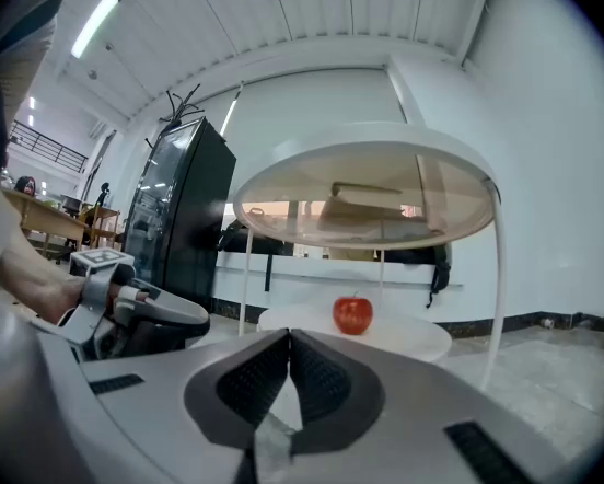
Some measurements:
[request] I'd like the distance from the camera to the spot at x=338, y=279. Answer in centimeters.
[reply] 81.4 cm
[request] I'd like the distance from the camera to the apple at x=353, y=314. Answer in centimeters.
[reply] 28.1 cm
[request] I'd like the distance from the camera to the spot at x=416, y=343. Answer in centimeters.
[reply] 23.9 cm
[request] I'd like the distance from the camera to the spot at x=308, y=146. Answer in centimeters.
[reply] 15.9 cm
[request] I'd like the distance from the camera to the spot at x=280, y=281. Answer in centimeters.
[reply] 86.6 cm
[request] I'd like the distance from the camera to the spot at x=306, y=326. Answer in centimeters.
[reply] 32.7 cm
